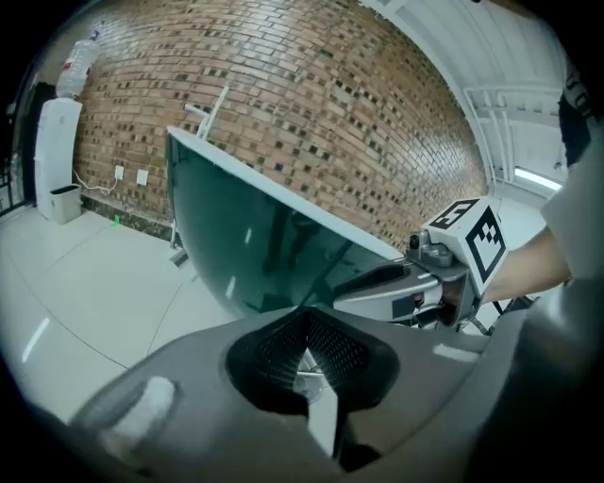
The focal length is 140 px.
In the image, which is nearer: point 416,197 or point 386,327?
point 386,327

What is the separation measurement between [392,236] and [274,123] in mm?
1306

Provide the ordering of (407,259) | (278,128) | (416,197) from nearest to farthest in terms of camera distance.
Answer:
1. (407,259)
2. (278,128)
3. (416,197)

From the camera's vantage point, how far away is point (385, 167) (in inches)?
35.57

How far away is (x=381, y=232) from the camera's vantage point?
116.7 cm

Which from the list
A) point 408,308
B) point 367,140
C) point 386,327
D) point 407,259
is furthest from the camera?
point 367,140

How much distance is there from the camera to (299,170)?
80.1cm

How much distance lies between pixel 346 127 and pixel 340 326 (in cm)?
102.2

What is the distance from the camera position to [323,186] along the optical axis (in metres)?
0.875

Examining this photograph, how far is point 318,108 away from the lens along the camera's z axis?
65.4 centimetres

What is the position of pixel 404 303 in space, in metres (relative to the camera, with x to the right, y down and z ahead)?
(0.088, 0.056, 0.102)

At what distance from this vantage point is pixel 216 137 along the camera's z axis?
1.992ft

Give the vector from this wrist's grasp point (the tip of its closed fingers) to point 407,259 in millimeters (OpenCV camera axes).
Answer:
(121, -27, 44)

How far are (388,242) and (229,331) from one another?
1455 mm

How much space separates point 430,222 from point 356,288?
0.128m

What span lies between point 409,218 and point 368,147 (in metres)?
0.803

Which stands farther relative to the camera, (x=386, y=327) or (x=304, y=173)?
(x=304, y=173)

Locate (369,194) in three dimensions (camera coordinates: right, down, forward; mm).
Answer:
(489, -325, 975)

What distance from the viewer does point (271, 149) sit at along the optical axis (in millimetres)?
711

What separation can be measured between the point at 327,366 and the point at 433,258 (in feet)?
0.444

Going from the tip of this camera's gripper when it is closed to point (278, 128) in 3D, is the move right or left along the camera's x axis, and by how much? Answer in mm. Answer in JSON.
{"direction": "left", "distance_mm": 144}

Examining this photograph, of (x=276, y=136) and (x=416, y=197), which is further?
(x=416, y=197)

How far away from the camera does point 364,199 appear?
0.983 metres

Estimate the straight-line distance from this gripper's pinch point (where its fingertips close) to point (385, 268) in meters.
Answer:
0.113

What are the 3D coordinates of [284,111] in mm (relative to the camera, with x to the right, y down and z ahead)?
(-105, -702, 629)

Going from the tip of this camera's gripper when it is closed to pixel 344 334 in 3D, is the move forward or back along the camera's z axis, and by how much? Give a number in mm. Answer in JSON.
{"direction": "back", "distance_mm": 42}

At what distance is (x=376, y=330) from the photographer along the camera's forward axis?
0.067m
